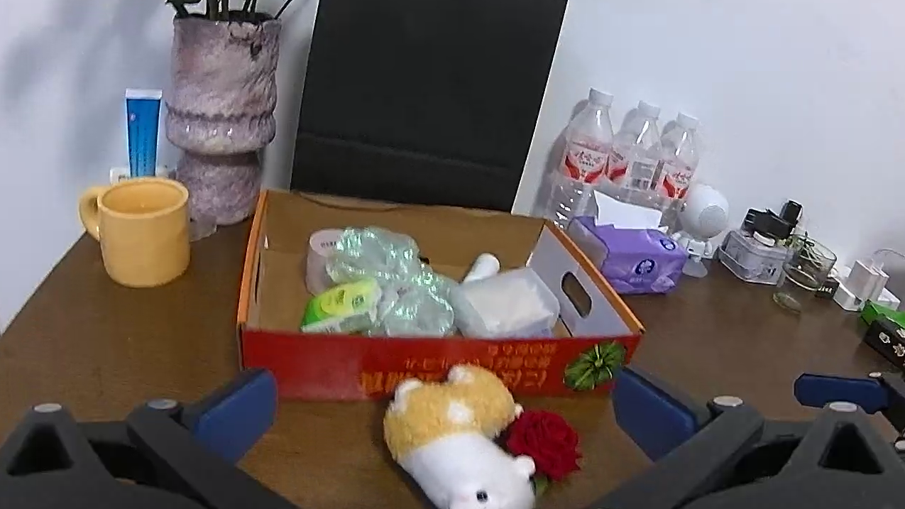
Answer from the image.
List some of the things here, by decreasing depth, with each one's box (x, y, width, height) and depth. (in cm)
plastic water bottle: [657, 113, 42, 89]; 70.3 cm
glass cup: [773, 236, 63, 77]; 70.2 cm
plastic water bottle: [603, 101, 59, 105]; 69.6 cm
plastic water bottle: [548, 89, 65, 140]; 67.4 cm
purple tissue box: [566, 217, 122, 77]; 62.7 cm
blue tube: [126, 89, 37, 88]; 53.0 cm
stone flower vase: [165, 13, 115, 212]; 51.3 cm
red cardboard box: [238, 191, 406, 209]; 50.1 cm
yellow mug: [79, 177, 111, 111]; 42.7 cm
red flower: [505, 410, 76, 71]; 36.1 cm

